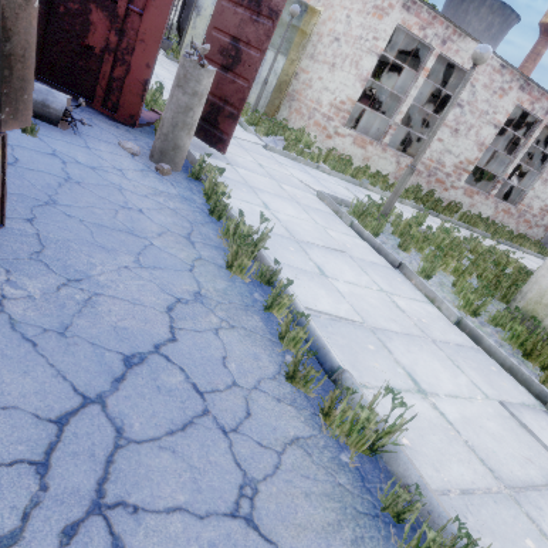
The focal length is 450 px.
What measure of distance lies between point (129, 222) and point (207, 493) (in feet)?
10.00

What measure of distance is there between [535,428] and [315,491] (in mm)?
3017

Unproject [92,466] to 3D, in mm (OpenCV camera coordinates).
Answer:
(-833, 886, 1946)

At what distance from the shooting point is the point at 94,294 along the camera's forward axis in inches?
123

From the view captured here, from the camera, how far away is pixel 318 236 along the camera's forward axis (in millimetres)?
7067

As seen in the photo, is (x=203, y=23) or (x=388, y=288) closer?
(x=388, y=288)

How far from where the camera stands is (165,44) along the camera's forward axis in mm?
25595

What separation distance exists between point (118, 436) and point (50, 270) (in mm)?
1526

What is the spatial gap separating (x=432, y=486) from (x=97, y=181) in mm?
4382

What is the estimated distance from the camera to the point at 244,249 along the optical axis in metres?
4.71

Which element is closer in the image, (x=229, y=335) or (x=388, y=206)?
(x=229, y=335)

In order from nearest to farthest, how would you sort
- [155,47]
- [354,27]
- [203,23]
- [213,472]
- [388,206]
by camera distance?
[213,472] → [155,47] → [388,206] → [354,27] → [203,23]

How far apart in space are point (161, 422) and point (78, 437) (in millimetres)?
459

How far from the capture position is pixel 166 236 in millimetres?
4572

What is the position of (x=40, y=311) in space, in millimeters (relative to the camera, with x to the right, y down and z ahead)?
(-1456, 238, 2708)

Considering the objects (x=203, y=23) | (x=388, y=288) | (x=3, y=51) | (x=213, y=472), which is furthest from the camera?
(x=203, y=23)

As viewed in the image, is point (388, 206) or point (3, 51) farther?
point (388, 206)

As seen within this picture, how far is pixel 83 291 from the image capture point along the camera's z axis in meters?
3.10

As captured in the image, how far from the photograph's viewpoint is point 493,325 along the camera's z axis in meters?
7.15

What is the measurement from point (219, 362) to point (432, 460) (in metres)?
1.69

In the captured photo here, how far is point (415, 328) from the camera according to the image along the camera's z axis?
5.51 m

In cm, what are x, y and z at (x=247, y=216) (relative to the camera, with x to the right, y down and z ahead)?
(-39, -76, 640)

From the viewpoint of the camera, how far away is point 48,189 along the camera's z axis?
4281 mm
